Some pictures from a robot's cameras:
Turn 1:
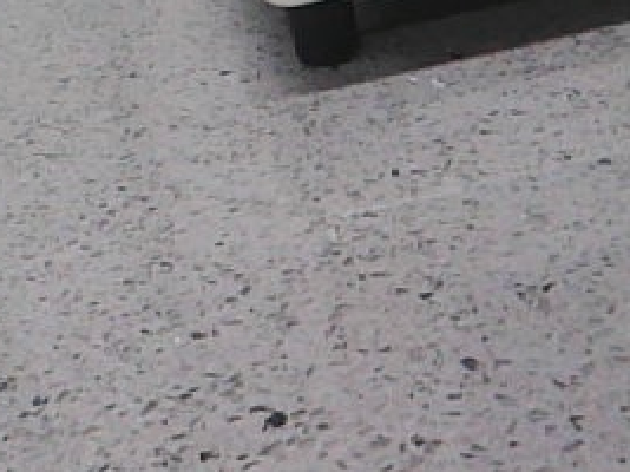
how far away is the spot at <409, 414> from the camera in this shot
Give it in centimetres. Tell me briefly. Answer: Maybe 19.6 centimeters.
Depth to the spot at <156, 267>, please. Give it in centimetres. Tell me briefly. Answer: Estimated at 24.9 centimeters.
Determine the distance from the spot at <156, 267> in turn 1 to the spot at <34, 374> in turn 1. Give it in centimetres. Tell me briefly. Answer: ~3.7 centimeters
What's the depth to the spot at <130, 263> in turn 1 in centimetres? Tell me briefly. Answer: I'd estimate 25.2 centimeters.
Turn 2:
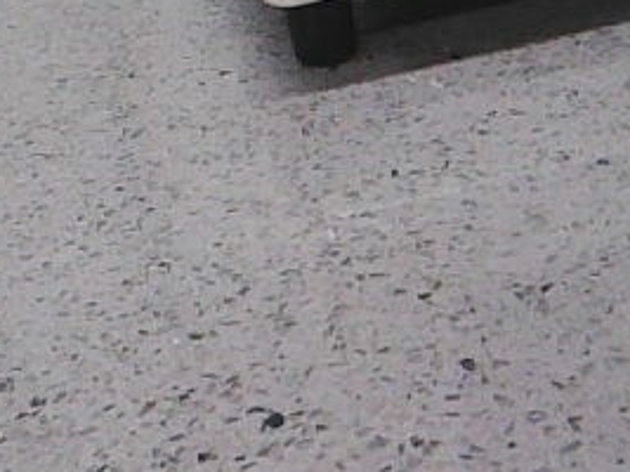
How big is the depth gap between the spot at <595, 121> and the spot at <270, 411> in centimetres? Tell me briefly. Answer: My estimate is 5.3 centimeters.
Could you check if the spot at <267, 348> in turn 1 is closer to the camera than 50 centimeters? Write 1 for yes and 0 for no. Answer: 1
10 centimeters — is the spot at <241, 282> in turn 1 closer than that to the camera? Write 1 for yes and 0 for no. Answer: 0
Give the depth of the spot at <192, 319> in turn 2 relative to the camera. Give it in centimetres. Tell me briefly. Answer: It's 23.0 centimeters away.
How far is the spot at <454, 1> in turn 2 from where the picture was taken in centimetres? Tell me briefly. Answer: The depth is 32.7 centimeters.
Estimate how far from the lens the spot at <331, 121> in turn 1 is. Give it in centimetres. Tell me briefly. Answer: 28.6 centimeters from the camera.
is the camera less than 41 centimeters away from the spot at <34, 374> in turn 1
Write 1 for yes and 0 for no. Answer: 1
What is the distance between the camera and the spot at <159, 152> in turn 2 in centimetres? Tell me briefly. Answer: 29.2 centimeters or so.
